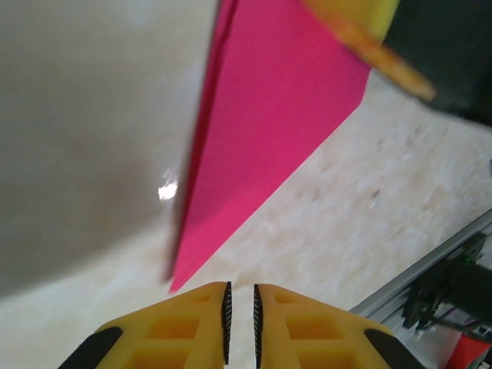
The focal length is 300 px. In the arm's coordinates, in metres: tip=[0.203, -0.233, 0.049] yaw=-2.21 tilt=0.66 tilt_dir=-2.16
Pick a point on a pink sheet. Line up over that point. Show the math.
Pink sheet: at (282, 84)
Spot straight below the gripper: (186, 242)
Error right in the picture ≈ 0.046 m
Error up in the picture ≈ 0.058 m
Picture right, in the arm's axes = (cos(yaw), sin(yaw)) = (cos(-2.21), sin(-2.21)) = (-0.597, -0.803)
Picture up, in the arm's axes = (-sin(yaw), cos(yaw)) = (0.803, -0.597)
Move = error right × picture right + error up × picture up = 0.046 × (-0.597, -0.803) + 0.058 × (0.803, -0.597) = (0.019, -0.072) m
Goal = tip + move = (0.203, -0.233) + (0.019, -0.072) = (0.222, -0.305) m
Length of the move = √(0.019² + (-0.072)²) = 0.074 m
Lined up already (within 0.02 m)? 0.074 ≥ 0.02, so no
